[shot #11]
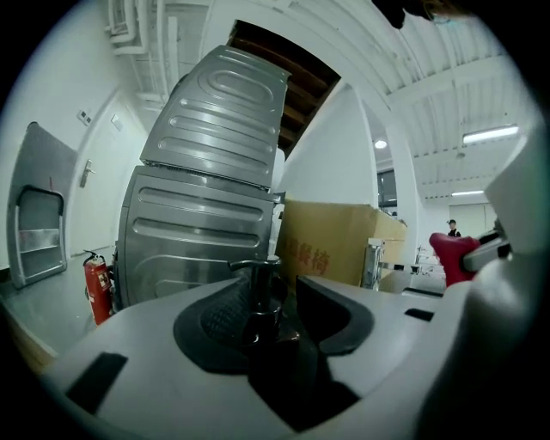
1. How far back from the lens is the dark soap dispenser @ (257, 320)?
Roughly 8.0 centimeters.
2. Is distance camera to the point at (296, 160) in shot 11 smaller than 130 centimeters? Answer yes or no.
no
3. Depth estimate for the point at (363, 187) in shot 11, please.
Roughly 90.4 centimeters.
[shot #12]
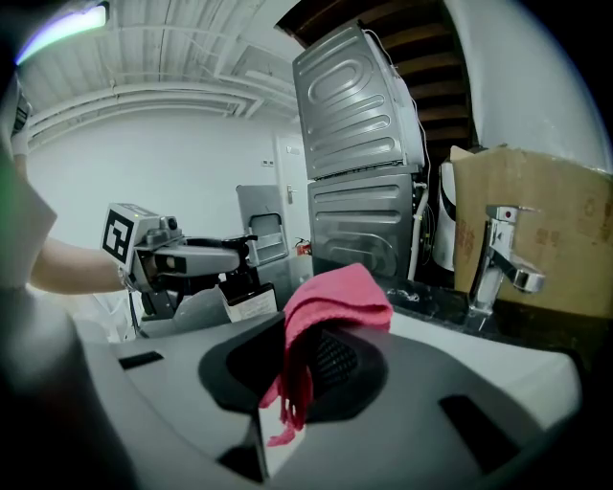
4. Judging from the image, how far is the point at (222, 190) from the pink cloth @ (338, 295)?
approx 205.6 centimeters
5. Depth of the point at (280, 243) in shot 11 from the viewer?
74.8 centimeters or so.
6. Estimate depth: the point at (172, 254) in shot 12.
That's 12.9 centimeters.
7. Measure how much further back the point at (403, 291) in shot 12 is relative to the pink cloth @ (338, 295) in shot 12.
Depth difference is 14.6 centimeters.
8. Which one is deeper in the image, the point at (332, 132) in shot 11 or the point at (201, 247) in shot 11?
The point at (332, 132) in shot 11, it's more distant.
